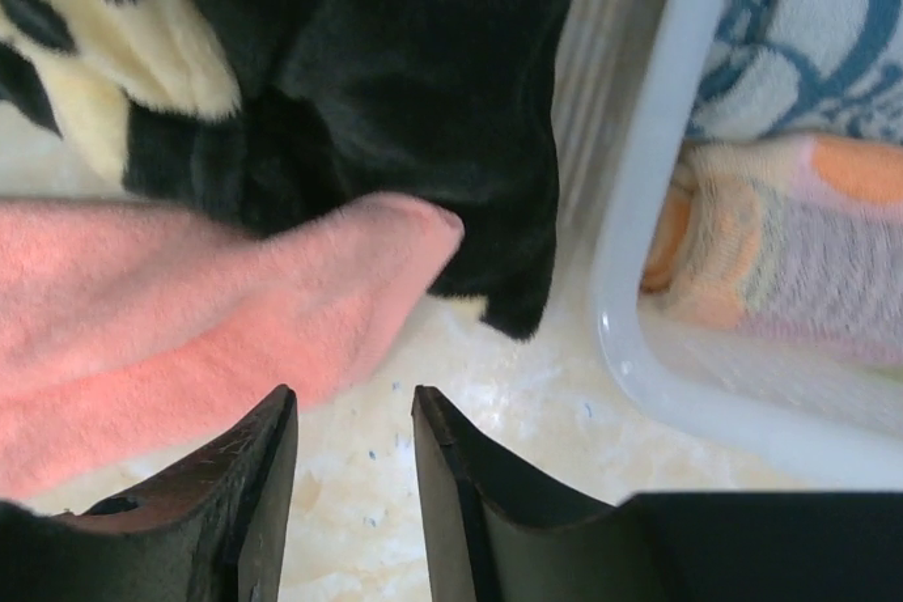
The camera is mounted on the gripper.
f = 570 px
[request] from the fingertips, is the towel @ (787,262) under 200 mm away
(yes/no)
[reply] yes
